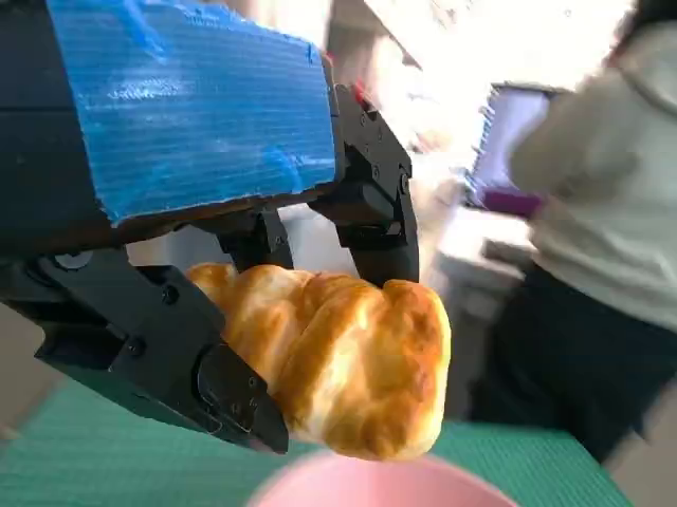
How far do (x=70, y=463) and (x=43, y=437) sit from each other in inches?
1.56

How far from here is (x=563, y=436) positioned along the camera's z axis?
49.3 cm

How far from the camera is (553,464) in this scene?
1.454ft

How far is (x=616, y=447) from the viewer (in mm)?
658

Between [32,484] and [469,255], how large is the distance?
0.902m

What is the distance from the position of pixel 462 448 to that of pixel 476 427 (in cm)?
4.9

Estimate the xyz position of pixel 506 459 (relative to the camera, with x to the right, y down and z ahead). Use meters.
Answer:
(0.178, 0.215, 0.433)

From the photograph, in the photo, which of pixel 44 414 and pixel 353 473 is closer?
pixel 353 473

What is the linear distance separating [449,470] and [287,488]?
4.32 inches

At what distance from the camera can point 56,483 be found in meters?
0.310

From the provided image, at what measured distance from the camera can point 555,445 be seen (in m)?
0.474

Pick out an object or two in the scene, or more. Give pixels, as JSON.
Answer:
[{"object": "bread", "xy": [349, 364]}, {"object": "person", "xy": [592, 265]}]

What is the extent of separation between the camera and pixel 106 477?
0.323m

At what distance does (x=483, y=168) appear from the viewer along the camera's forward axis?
104.7 centimetres

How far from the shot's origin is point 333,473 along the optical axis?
0.854 ft

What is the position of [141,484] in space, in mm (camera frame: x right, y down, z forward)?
(-155, 180, 324)
